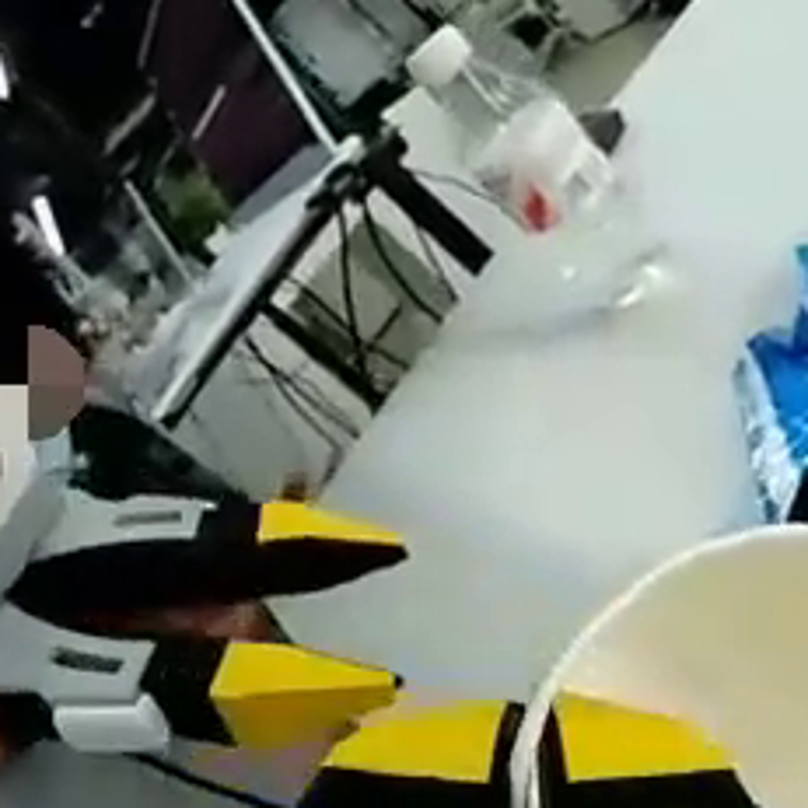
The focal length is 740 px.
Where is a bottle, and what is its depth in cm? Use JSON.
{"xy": [529, 152], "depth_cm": 35.4}
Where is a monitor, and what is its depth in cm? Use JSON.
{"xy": [236, 99], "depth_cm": 60.4}
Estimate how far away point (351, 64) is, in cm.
459.4
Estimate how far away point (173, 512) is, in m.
0.233
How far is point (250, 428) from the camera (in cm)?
174.6
